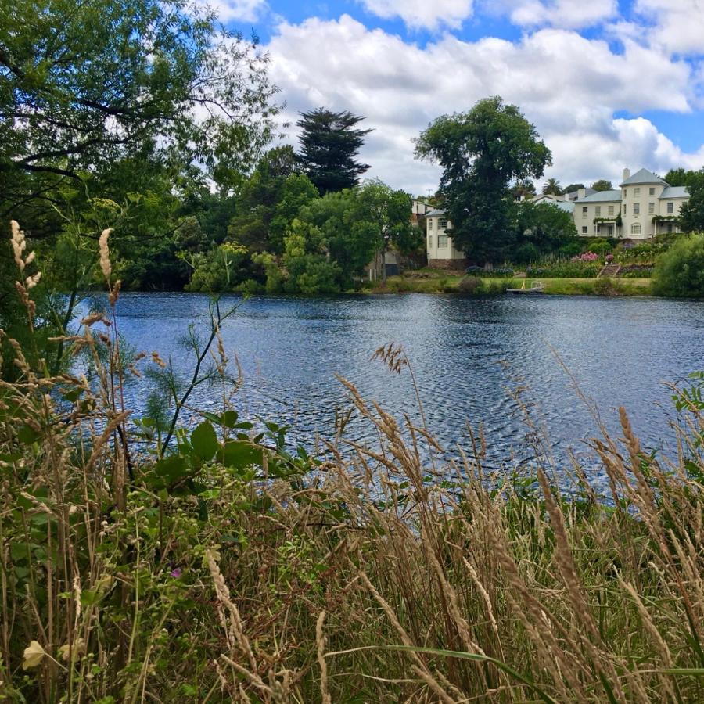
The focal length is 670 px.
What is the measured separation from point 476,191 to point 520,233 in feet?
20.5

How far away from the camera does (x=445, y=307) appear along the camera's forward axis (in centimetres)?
4044

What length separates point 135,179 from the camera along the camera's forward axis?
1120 centimetres

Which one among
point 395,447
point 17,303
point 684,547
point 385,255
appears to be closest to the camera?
point 395,447

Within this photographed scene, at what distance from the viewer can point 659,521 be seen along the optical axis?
139cm

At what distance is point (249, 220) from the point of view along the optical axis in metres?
62.9

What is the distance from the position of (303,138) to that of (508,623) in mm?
73766

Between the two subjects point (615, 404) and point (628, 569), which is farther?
point (615, 404)

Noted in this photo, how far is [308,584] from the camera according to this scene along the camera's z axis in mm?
2064

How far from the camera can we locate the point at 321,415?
40.8 ft

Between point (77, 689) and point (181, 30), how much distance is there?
12.8m

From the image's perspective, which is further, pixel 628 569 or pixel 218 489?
pixel 628 569

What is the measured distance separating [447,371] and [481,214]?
48.4 meters

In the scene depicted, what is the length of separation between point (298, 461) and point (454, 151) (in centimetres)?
6566

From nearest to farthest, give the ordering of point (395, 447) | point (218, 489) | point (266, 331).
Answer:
point (395, 447), point (218, 489), point (266, 331)

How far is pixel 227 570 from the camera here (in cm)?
216

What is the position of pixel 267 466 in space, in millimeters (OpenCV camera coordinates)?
(-315, 429, 2512)

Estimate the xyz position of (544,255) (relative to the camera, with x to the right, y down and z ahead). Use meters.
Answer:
(18.73, -9.38, 65.12)

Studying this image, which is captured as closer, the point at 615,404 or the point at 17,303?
the point at 17,303

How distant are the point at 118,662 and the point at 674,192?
80.5m

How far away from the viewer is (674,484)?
212 centimetres

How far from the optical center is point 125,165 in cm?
1125

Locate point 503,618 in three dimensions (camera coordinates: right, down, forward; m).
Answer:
(0.41, 0.72, 1.82)
